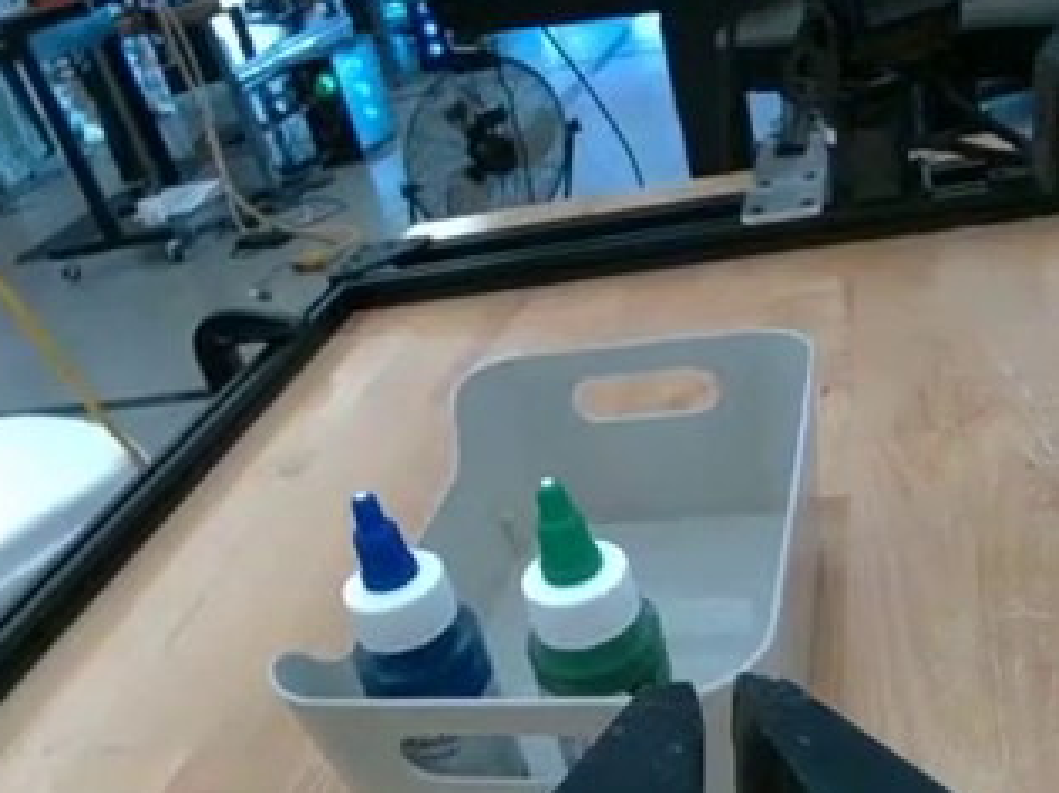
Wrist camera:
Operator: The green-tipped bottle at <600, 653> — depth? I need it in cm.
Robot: 26.6 cm
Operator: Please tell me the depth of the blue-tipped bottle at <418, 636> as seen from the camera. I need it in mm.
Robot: 279 mm
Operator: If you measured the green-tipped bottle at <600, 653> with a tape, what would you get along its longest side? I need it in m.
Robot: 0.046 m
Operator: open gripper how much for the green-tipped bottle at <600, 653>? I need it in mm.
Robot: 27 mm
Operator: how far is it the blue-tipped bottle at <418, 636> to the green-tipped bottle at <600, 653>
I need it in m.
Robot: 0.048 m
